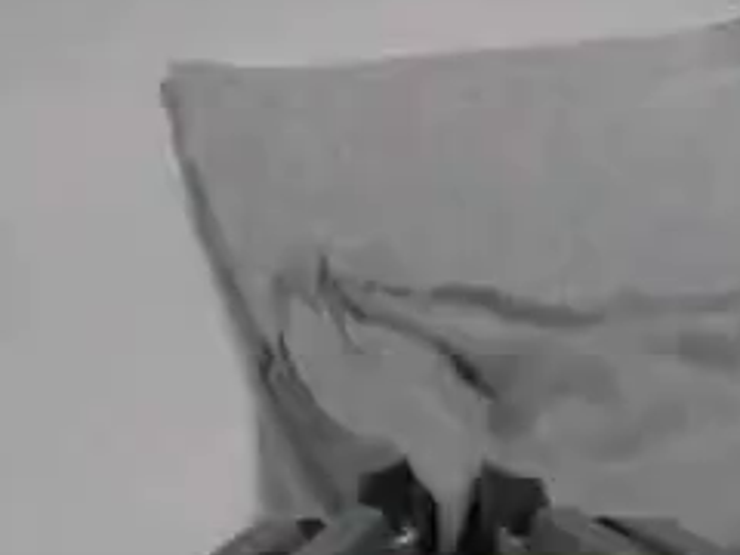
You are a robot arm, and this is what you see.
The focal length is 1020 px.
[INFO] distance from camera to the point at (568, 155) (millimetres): 398
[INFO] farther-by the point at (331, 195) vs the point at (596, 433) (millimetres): 121
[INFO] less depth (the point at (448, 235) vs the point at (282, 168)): point at (448, 235)
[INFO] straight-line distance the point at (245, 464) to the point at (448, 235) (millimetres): 109
